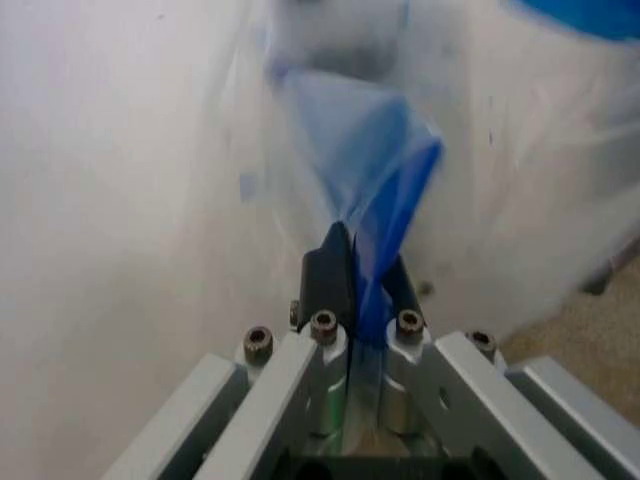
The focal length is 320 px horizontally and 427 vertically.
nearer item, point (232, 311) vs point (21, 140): point (21, 140)
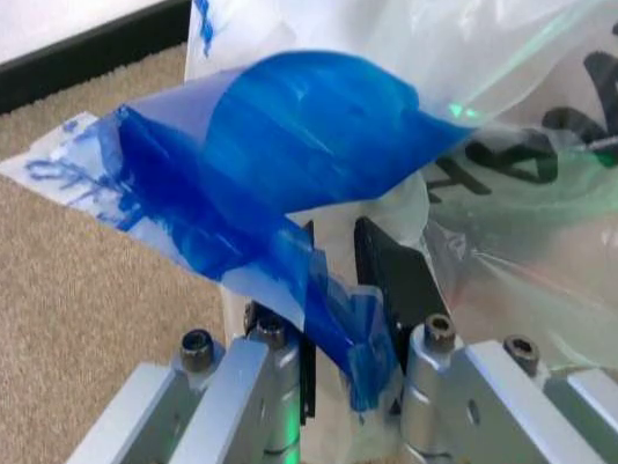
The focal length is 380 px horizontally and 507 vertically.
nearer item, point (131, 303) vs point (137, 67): point (131, 303)
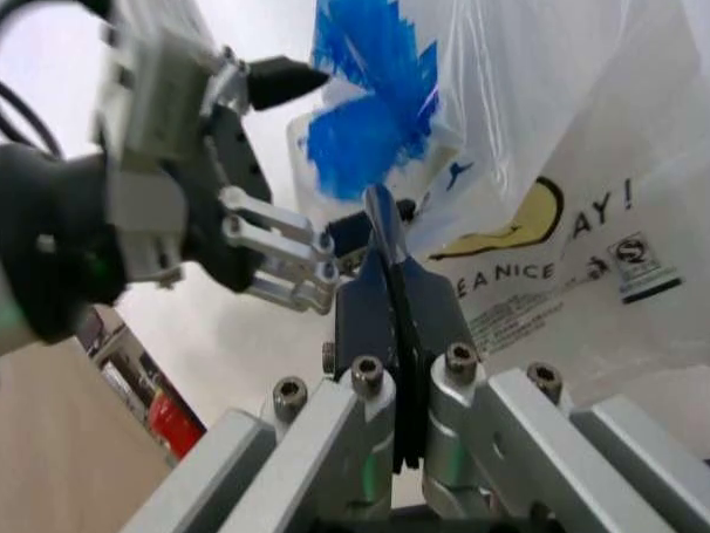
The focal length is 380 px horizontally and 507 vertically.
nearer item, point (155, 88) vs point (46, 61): point (155, 88)
